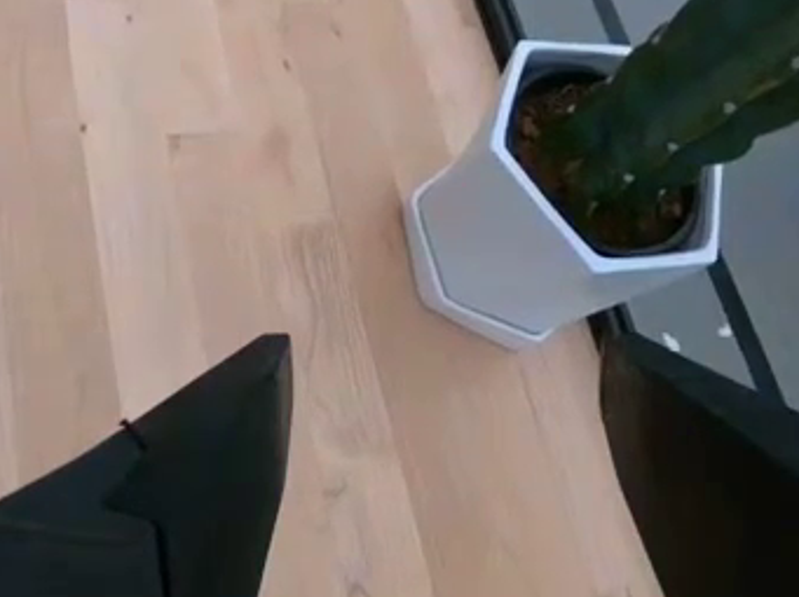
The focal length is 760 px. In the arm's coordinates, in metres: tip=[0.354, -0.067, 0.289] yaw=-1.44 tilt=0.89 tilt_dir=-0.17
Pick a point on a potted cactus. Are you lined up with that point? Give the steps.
Potted cactus: at (568, 216)
Going straight down, the gripper lands at: (174, 546)
Offset right in the picture ~ 0.157 m
Offset up in the picture ~ 0.147 m
Picture right, in the arm's axes = (cos(yaw), sin(yaw)) = (cos(-1.44), sin(-1.44)) = (0.130, -0.991)
Picture up, in the arm's axes = (-sin(yaw), cos(yaw)) = (0.991, 0.130)
Move = offset right * picture right + offset up * picture up = 0.157 * (0.130, -0.991) + 0.147 * (0.991, 0.130) = (0.166, -0.136) m
New position = tip + move = (0.354, -0.067) + (0.166, -0.136) = (0.520, -0.203) m
Length of the move = sqrt(0.166**2 + (-0.136)**2) = 0.215 m
Lined up (within 0.02 m)? 0.215 >= 0.02, so no
